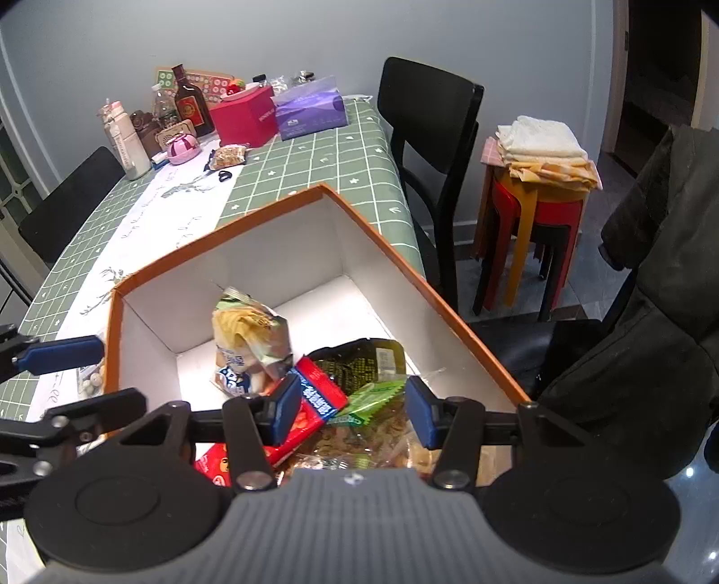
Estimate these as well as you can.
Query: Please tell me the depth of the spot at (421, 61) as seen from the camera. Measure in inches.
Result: about 30.7 inches
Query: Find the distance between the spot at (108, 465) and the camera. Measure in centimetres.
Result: about 4.9 centimetres
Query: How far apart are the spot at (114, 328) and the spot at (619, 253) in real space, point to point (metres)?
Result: about 0.788 metres
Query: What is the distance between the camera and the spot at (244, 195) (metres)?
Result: about 0.533 metres
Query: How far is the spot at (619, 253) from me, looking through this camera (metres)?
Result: about 0.515 metres
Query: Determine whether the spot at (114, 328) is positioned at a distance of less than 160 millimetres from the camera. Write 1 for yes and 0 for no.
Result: 0
